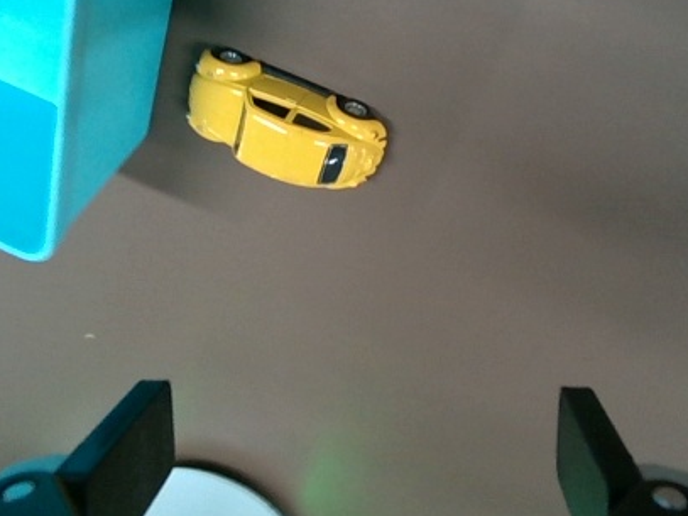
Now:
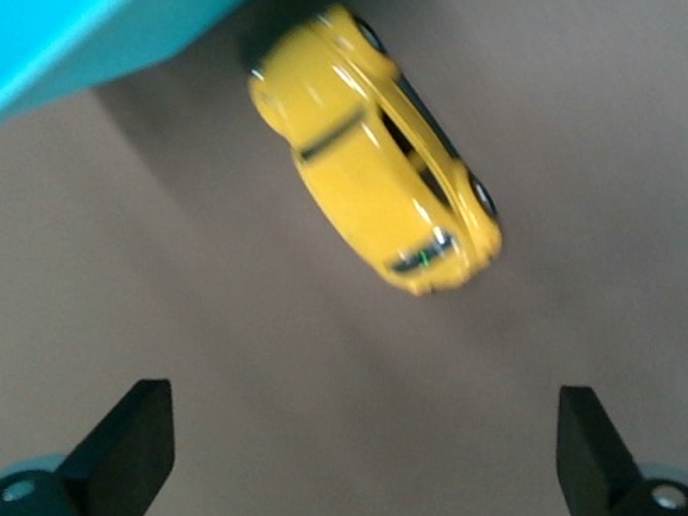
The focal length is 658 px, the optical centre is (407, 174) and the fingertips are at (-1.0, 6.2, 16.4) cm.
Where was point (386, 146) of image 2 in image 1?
[267, 118]
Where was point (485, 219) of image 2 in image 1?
[362, 121]
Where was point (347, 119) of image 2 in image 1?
[240, 115]
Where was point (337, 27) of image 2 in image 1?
[206, 66]
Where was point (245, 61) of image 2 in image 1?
[185, 111]
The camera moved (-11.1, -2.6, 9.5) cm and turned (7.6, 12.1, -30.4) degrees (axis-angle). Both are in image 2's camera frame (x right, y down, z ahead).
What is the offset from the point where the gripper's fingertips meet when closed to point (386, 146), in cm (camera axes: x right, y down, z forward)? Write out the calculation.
Same point in image 1: (267, 118)
Lens distortion: small
Without the rotation = (267, 118) rotated by (-7.6, -12.1, 30.4) degrees = (150, 97)
Parallax in x = 150 - 386 = -236 px
Pixels from centre = 150 - 407 = -257 px
Depth = (focal length * move right - pixels from centre * move ahead) / parallax = (658 * (-11.1) - (-257) * 9.5) / (-236) = (-7303.8 - (-2441.5)) / (-236) = -4862.3 / (-236) = 20.6 cm
Right of the camera = (x - centre x) * depth / focal length = (386 - 407) * 20.6 / 658 = -0.7 cm
Down from the camera = (y - centre y) * depth / focal length = (146 - 174) * 20.6 / 658 = -0.9 cm
Offset = (right, down, depth) - fingertips = (-0.7, -0.9, 20.6) - (-1.0, 6.2, 16.4) = (0.3, -7.1, 4.2) cm
Would closing now pinch that exact spot? no
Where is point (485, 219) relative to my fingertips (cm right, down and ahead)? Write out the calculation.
Same point in image 1: (362, 121)
Lens distortion: small
Without the rotation = (362, 121) rotated by (-7.6, -12.1, 30.4) degrees = (237, 151)
Parallax in x = 237 - 485 = -248 px
Pixels from centre = 237 - 407 = -170 px
Depth = (focal length * move right - pixels from centre * move ahead) / parallax = (658 * (-11.1) - (-170) * 9.5) / (-248) = (-7303.8 - (-1615)) / (-248) = -5688.8 / (-248) = 22.9 cm
Right of the camera = (x - centre x) * depth / focal length = (485 - 407) * 22.9 / 658 = 2.7 cm
Down from the camera = (y - centre y) * depth / focal length = (219 - 174) * 22.9 / 658 = 1.6 cm
Offset = (right, down, depth) - fingertips = (2.7, 1.6, 22.9) - (-1.0, 6.2, 16.4) = (3.7, -4.6, 6.5) cm
Would closing now pinch that exact spot? no
